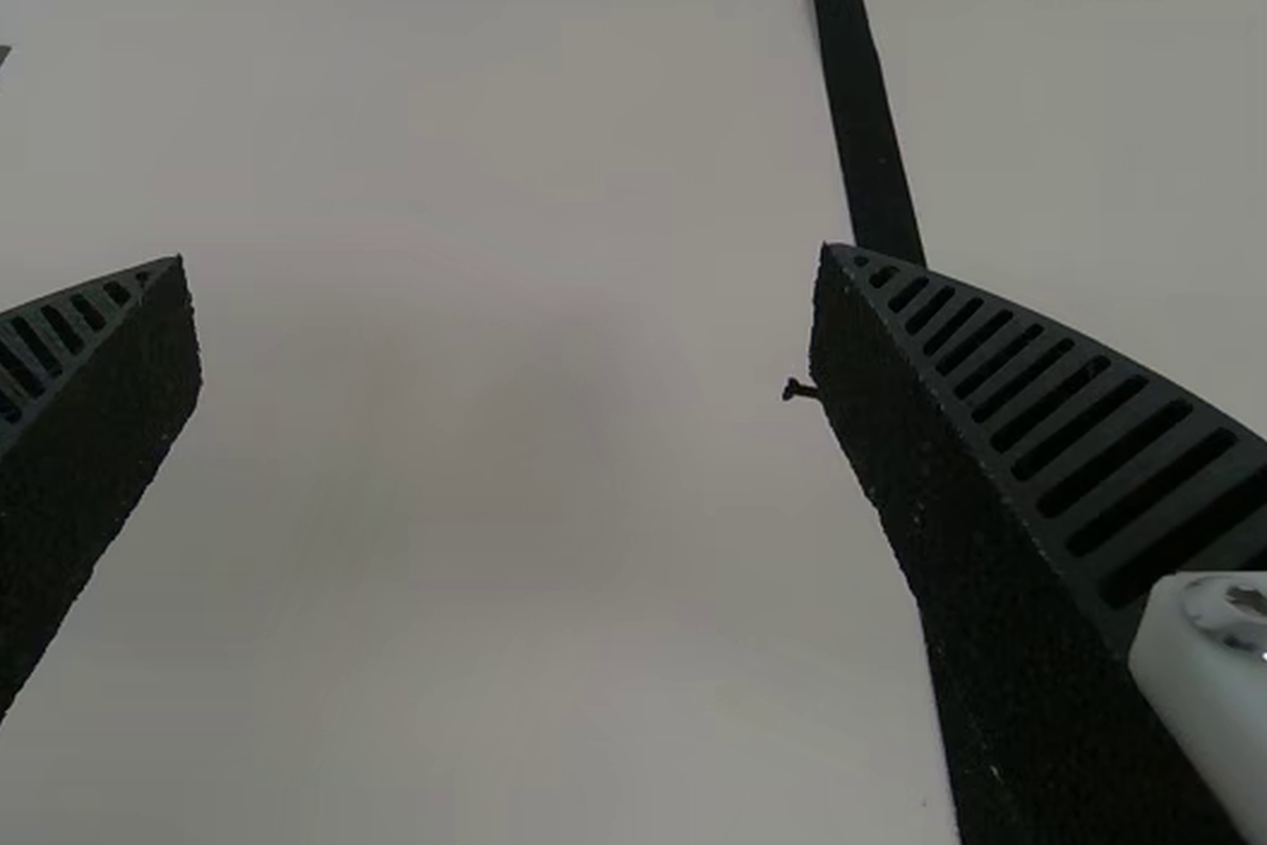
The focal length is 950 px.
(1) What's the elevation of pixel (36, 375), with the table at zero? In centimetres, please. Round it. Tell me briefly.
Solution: Its height is 19 cm.
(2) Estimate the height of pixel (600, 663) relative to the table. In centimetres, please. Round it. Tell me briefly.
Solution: Its height is 0 cm.
